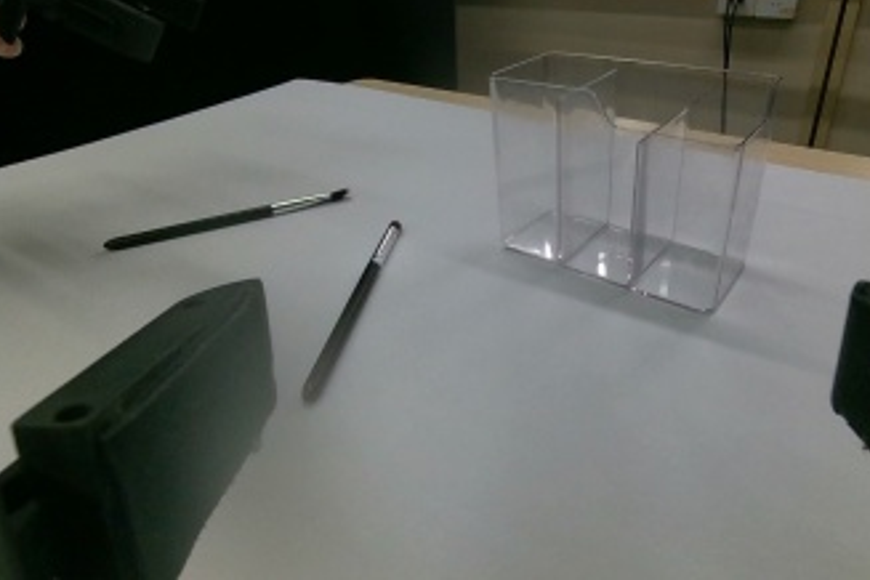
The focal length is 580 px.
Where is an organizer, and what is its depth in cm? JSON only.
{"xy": [631, 137], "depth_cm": 25.6}
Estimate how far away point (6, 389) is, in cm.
25.8
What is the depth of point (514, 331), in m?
0.275
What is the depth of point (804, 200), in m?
0.371
